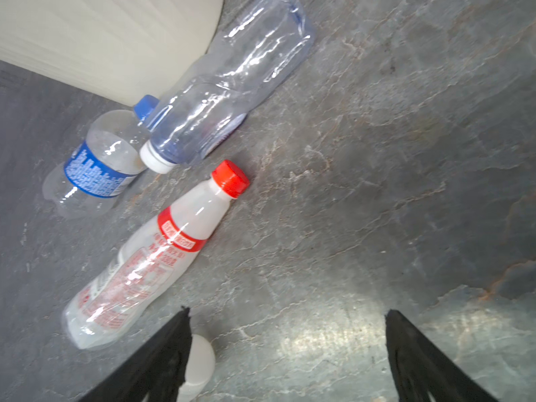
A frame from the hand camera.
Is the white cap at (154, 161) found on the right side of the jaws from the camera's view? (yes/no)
No.
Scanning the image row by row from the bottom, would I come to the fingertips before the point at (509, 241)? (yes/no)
Yes.
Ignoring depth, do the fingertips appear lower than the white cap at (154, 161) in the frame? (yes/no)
Yes.
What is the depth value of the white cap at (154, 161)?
The depth is 211 mm.
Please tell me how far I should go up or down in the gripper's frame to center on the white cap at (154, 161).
Estimate: 18 mm up.
